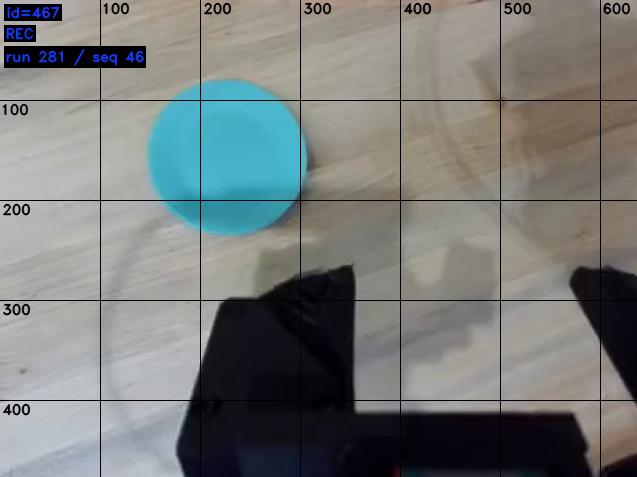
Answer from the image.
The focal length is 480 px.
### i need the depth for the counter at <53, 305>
0.365 metres.

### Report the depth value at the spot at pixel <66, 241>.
0.366 metres.

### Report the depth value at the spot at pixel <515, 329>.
0.391 metres.

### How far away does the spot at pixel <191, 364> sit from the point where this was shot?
0.372 metres.

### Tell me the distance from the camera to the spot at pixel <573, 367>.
0.394 metres.

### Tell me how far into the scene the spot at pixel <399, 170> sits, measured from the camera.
0.384 metres.

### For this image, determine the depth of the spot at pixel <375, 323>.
0.382 metres.

